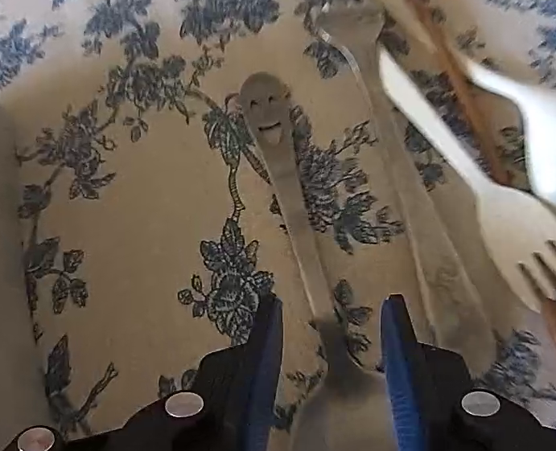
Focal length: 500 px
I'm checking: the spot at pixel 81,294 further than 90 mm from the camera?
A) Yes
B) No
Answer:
A)
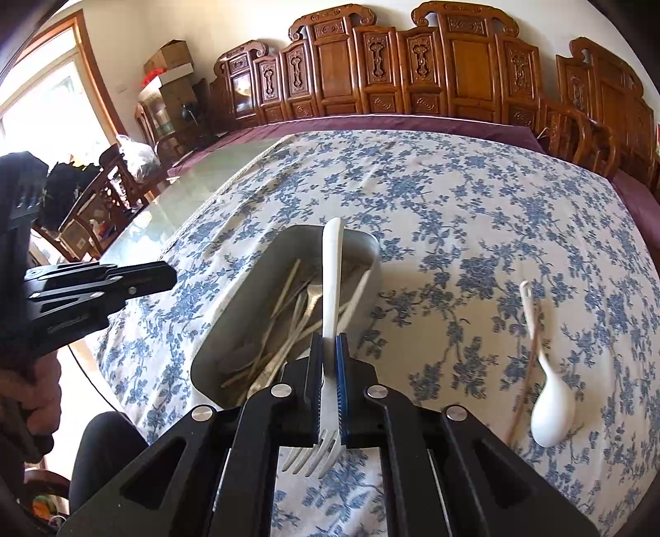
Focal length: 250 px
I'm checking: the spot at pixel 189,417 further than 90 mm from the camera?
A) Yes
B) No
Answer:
B)
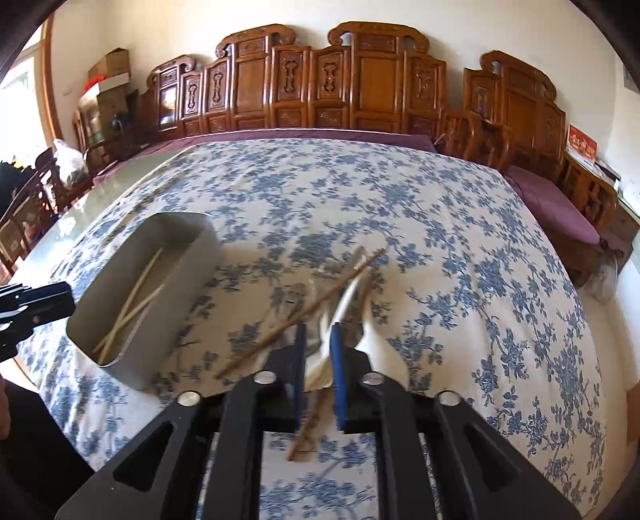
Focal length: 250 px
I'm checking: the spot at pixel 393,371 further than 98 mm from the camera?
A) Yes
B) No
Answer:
A)
